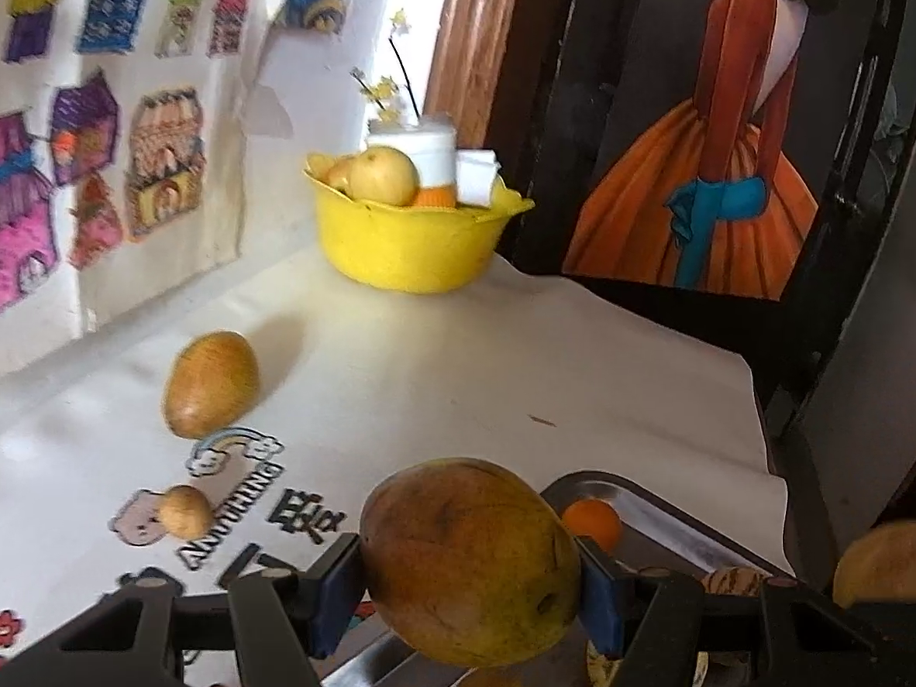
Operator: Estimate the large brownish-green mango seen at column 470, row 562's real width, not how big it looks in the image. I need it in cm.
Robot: Around 4.8 cm.
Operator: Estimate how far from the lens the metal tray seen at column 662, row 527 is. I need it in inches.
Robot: Around 12.8 in.
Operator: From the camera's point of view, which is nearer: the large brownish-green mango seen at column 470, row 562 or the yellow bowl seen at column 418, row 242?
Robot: The large brownish-green mango.
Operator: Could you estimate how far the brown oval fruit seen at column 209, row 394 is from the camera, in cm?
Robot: Around 29.8 cm.
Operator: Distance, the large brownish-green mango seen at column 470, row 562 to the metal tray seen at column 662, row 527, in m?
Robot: Around 0.243 m.
